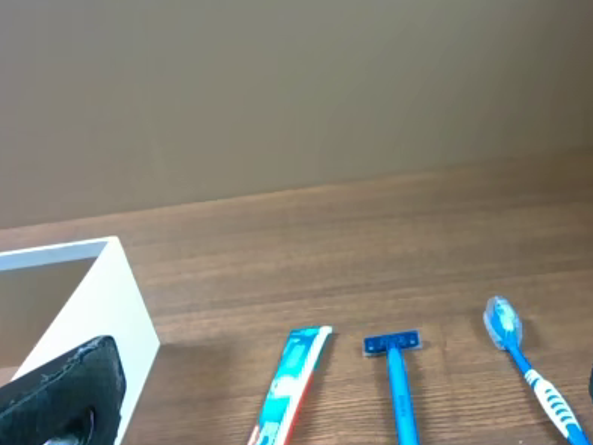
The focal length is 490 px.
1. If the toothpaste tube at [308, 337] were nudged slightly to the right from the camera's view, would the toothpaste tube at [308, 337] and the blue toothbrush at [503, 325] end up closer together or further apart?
closer together
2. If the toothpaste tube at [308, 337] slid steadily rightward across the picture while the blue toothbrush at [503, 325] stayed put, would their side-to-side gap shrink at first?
yes
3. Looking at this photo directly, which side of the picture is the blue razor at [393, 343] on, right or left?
right
